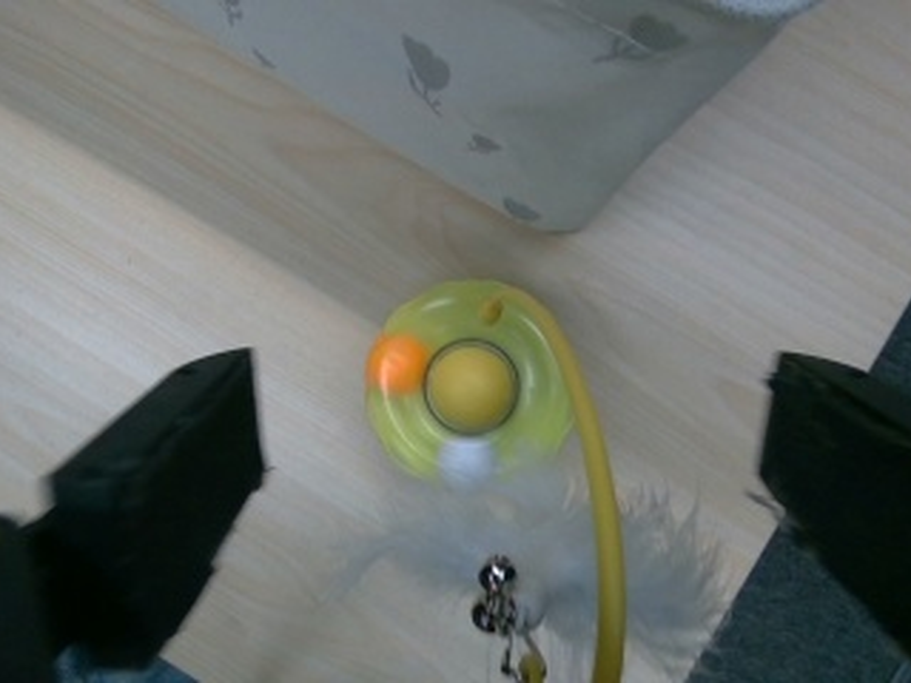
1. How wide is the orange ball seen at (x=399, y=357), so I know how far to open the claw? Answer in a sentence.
To fit around the orange ball seen at (x=399, y=357), the fingers should spread 0.024 meters.
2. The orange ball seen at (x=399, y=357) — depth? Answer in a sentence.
The depth at the orange ball seen at (x=399, y=357) is 0.244 meters.
